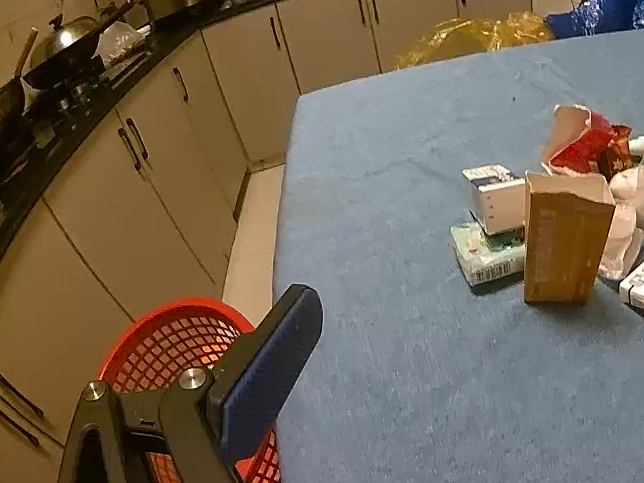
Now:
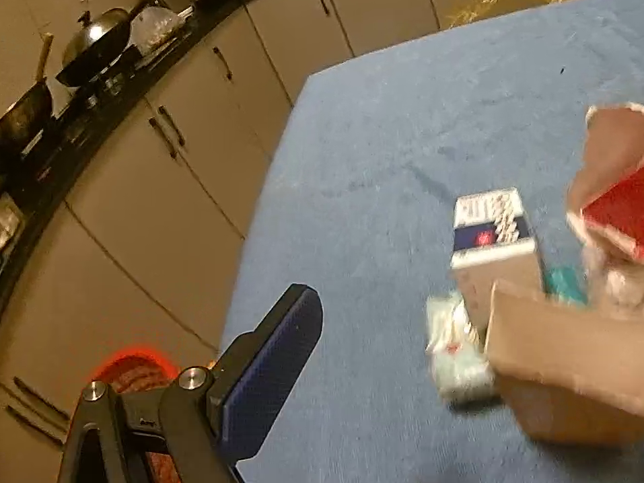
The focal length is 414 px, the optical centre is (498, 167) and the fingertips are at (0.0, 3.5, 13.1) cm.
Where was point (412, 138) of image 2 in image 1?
[407, 143]
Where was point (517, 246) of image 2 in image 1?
[515, 181]
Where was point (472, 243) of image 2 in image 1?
[487, 183]
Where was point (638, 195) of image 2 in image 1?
[577, 161]
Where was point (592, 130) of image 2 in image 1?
[556, 117]
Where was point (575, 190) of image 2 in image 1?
[546, 151]
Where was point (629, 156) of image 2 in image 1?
[574, 132]
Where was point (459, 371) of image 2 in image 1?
[482, 259]
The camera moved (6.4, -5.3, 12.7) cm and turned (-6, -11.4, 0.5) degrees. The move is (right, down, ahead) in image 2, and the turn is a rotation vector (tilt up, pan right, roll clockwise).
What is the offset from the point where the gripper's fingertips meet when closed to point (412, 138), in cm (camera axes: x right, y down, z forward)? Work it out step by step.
Match in image 1: (407, 143)
Lens distortion: small
Without the rotation = (407, 143) rotated by (6, 11.4, -0.5) degrees = (490, 100)
Shift in x = 490 − 412 = 78 px
Pixels from centre = 490 − 498 = -8 px
Depth = (focal length × move right − pixels from centre × move ahead) ÷ shift = (414 × 6.4 − (-8) × 12.7) ÷ 78 = (2649.6 − (-101.6)) ÷ 78 = 2751.2 ÷ 78 = 35.3 cm
Right of the camera ≈ -7.5 cm
Down from the camera ≈ -2.5 cm
Offset = (right, down, depth) − fingertips = (-7.5, -2.5, 35.3) − (0.0, 3.5, 13.1) = (-7.5, -6.0, 22.2) cm
Would closing now pinch that exact spot? no
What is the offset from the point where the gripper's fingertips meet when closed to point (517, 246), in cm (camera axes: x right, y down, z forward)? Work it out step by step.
Match in image 1: (515, 181)
Lens distortion: small
Without the rotation = (515, 181) rotated by (6, 11.4, -0.5) degrees = (599, 137)
Shift in y = 137 − 246 = -109 px
Pixels from centre = 137 − 167 = -30 px
Depth = (focal length × move down − pixels from centre × move ahead) ÷ shift = (414 × (-5.3) − (-30) × 12.7) ÷ (-109) = (-2194.2 − (-381)) ÷ (-109) = -1813.2 ÷ (-109) = 16.6 cm
Right of the camera = (x − centre x) × depth ÷ focal length = (517 − 498) × 16.6 ÷ 414 = 0.8 cm
Down from the camera = (y − centre y) × depth ÷ focal length = (246 − 167) × 16.6 ÷ 414 = 3.2 cm
Offset = (right, down, depth) − fingertips = (0.8, 3.2, 16.6) − (0.0, 3.5, 13.1) = (0.8, -0.3, 3.5) cm
Would closing now pinch that exact spot? no
